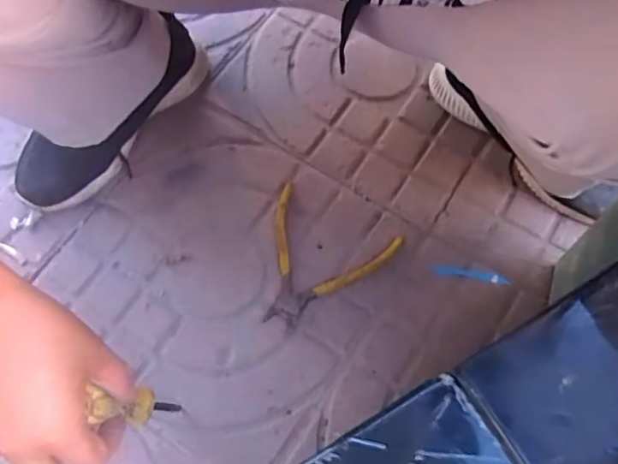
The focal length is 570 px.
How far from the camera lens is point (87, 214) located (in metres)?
0.591

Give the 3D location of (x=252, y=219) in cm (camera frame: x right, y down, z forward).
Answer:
(-5.8, -1.3, 57.8)

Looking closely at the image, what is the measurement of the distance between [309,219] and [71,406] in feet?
1.019

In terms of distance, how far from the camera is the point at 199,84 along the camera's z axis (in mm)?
637

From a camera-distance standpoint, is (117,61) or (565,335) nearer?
(565,335)

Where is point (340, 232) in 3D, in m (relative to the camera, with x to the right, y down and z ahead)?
(0.031, 0.000, 0.572)

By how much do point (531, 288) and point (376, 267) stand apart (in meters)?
0.148

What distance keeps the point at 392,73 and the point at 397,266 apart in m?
0.231

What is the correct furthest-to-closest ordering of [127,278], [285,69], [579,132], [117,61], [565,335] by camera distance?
[285,69] → [127,278] → [117,61] → [565,335] → [579,132]

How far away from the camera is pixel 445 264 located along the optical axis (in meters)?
0.551

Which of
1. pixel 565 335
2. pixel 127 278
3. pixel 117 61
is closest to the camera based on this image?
pixel 565 335

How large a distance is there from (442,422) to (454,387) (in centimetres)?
2.0

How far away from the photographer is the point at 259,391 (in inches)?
20.22

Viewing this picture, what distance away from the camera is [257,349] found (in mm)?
526

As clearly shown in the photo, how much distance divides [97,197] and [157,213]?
70 millimetres

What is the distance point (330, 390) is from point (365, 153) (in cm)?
24.8

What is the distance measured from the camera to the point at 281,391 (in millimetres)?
512

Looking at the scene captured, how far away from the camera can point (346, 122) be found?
0.622 m

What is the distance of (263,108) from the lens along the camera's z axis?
634 millimetres

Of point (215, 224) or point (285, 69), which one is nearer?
point (215, 224)

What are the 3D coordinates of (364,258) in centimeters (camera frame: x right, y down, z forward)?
(5.4, 2.6, 55.8)

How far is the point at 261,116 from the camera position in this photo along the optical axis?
0.629 metres

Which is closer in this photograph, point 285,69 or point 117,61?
point 117,61
